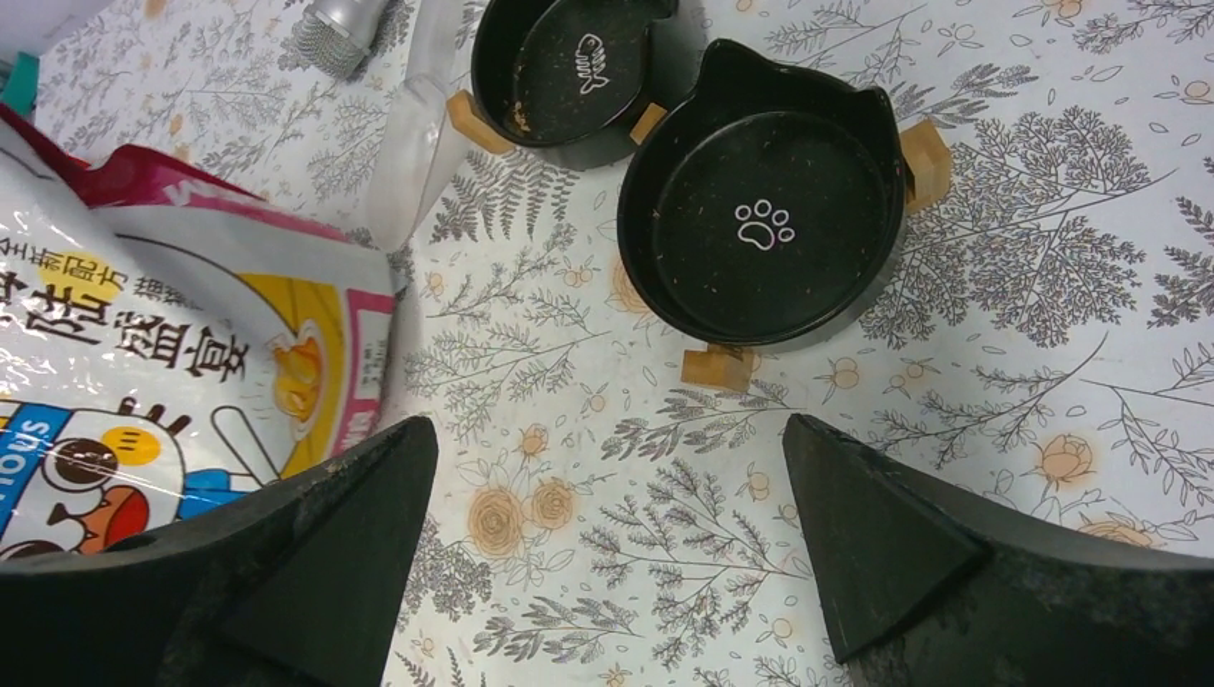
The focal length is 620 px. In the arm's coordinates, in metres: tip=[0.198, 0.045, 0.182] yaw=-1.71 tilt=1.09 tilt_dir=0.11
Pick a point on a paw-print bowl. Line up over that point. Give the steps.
Paw-print bowl: pixel (765, 182)
Spot straight below the gripper: (770, 435)
Error right in the picture ≈ 0.009 m
Error up in the picture ≈ 0.121 m
Picture right, in the arm's axes = (cos(yaw), sin(yaw)) = (cos(-1.71), sin(-1.71)) = (-0.139, -0.990)
Picture up, in the arm's axes = (-sin(yaw), cos(yaw)) = (0.990, -0.139)
Move = error right × picture right + error up × picture up = 0.009 × (-0.139, -0.990) + 0.121 × (0.990, -0.139) = (0.119, -0.026) m
Goal = tip + move = (0.198, 0.045) + (0.119, -0.026) = (0.317, 0.019) m
Distance to move = √(0.119² + (-0.026)²) = 0.122 m
Lined up before moving (within 0.02 m)? 0.122 ≥ 0.02, so no
